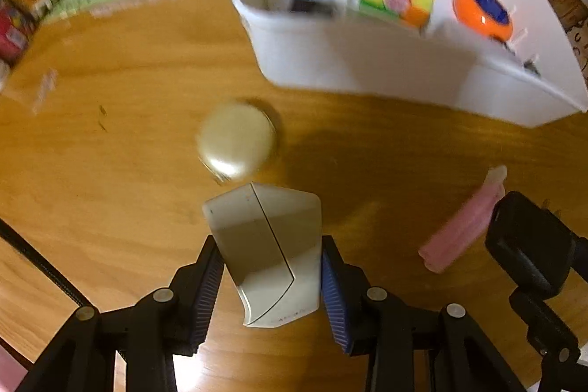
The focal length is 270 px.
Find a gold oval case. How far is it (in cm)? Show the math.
Location: (236, 140)
Endpoints: (206, 168), (265, 111)
Span in the image = sqrt((265 - 206)^2 + (168 - 111)^2) = 82 px
Physical span: about 5.0 cm
Depth = focal length * physical span / span in the image = 270 * 5.0 / 82 = 16.5 cm
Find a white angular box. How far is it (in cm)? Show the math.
Location: (267, 246)
Endpoints: (227, 268), (322, 234)
Span in the image = sqrt((322 - 227)^2 + (268 - 234)^2) = 101 px
Physical span: about 4.0 cm
Depth = focal length * physical span / span in the image = 270 * 4.0 / 101 = 10.7 cm
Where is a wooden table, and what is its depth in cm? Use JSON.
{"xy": [112, 144], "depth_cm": 18.1}
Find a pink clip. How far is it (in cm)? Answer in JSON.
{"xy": [461, 228], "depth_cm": 15.6}
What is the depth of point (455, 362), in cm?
4.4
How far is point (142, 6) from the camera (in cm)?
21.3
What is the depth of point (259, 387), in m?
0.139
